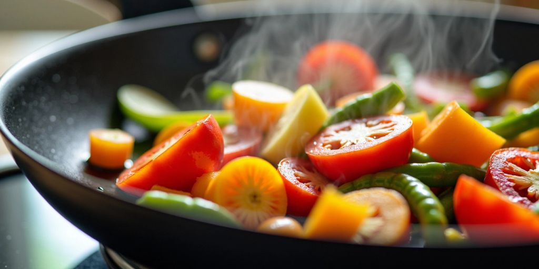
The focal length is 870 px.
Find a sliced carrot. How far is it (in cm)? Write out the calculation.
Location: (458, 137)
Opposite edges: (423, 131), (501, 145)
Apparent size = sqrt((501 - 423)^2 + (145 - 131)^2) = 79 px
Actual size ≈ 4.2 cm
Depth = focal length * actual size / apparent size = 870 * 4.2 / 79 = 46.3 cm
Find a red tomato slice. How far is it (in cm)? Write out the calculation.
Location: (361, 146)
Opposite edges: (310, 159), (411, 135)
Apparent size = sqrt((411 - 310)^2 + (159 - 135)^2) = 104 px
Actual size ≈ 5.2 cm
Depth = focal length * actual size / apparent size = 870 * 5.2 / 104 = 43.5 cm
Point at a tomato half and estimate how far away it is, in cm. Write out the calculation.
Location: (178, 159)
Opposite edges: (121, 188), (222, 135)
Apparent size = sqrt((222 - 121)^2 + (188 - 135)^2) = 114 px
Actual size ≈ 5.7 cm
Depth = focal length * actual size / apparent size = 870 * 5.7 / 114 = 43.5 cm
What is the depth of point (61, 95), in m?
0.586
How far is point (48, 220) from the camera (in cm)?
52.3
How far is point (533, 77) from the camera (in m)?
0.629
